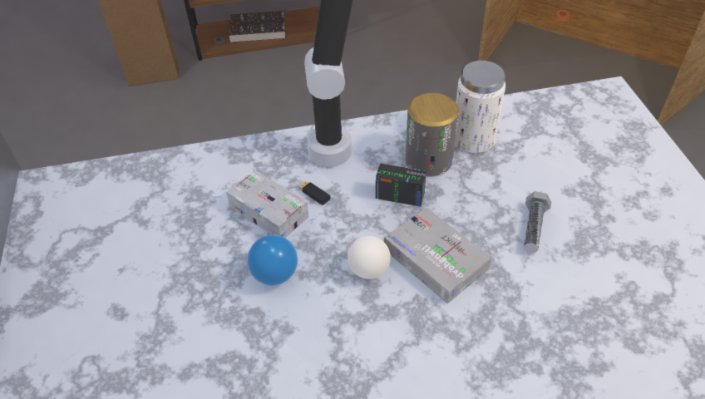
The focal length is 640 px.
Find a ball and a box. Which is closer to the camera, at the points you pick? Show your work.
Ball: at (368, 257), depth ~ 82.8 cm
Box: at (400, 184), depth ~ 92.8 cm
Comparison: 82.8 < 92.8
Closer to the camera: ball
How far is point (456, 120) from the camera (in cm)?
92.7
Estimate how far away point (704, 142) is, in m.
2.235
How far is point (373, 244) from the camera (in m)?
0.836
